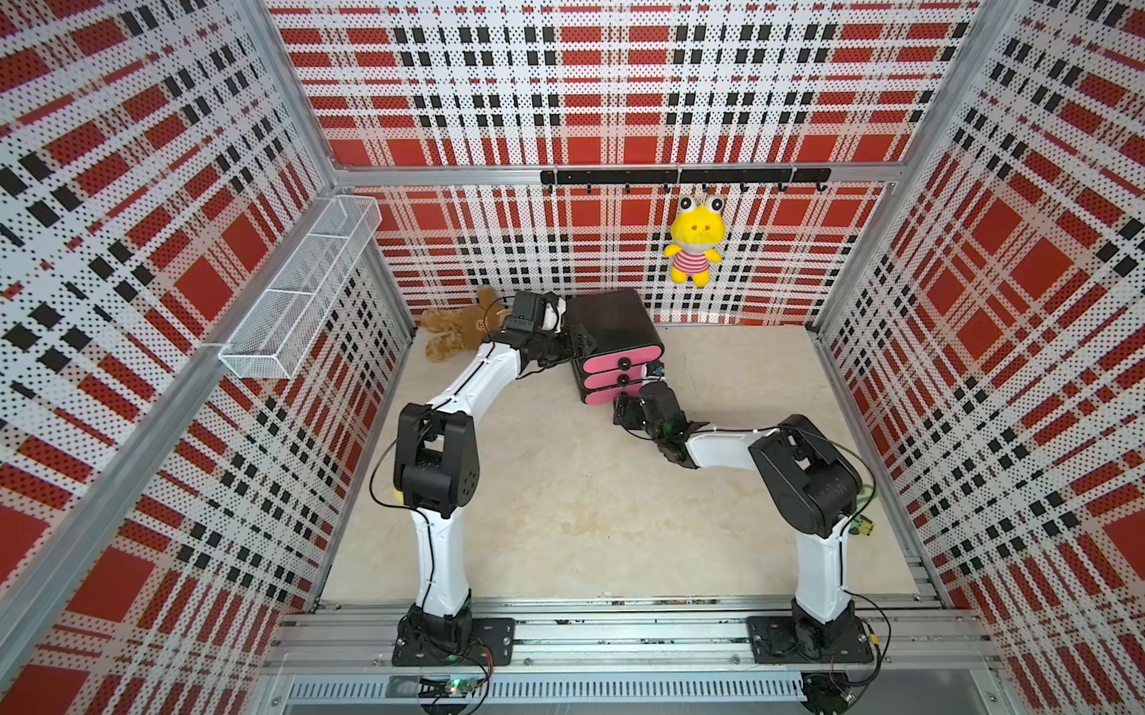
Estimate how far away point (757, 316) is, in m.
1.271
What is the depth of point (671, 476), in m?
0.953
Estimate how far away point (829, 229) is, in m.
1.047
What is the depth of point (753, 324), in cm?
127.9
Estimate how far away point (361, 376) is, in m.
1.054
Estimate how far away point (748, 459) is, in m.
0.607
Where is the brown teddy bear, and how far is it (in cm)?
(454, 331), 114.8 cm
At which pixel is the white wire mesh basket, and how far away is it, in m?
(310, 276), 0.803 m
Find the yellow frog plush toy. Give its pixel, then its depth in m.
(696, 227), 0.937 m
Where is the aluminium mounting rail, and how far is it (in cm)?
(634, 636), 76.4 cm
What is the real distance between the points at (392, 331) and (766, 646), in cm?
113.8
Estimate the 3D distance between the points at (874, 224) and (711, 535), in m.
0.792
